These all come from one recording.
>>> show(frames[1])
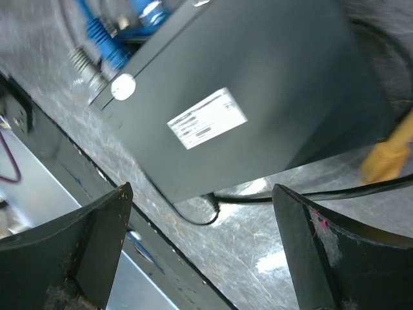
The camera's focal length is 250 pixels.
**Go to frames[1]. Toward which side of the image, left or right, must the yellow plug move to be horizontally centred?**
Left.

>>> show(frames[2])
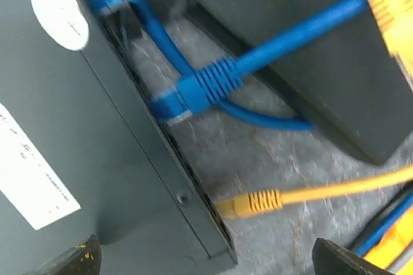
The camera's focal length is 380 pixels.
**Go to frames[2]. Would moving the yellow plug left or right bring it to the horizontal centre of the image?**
Left.

